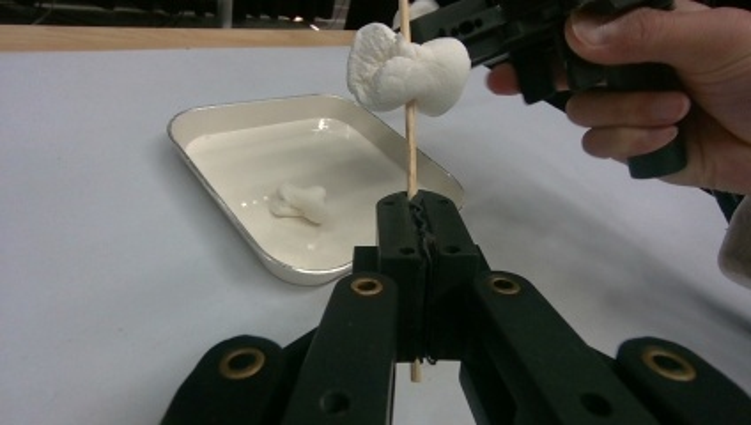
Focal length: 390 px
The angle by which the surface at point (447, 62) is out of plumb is 18°.
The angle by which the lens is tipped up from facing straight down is 51°.
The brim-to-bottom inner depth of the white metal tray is 1.6 centimetres.
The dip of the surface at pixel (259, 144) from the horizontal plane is 1°.
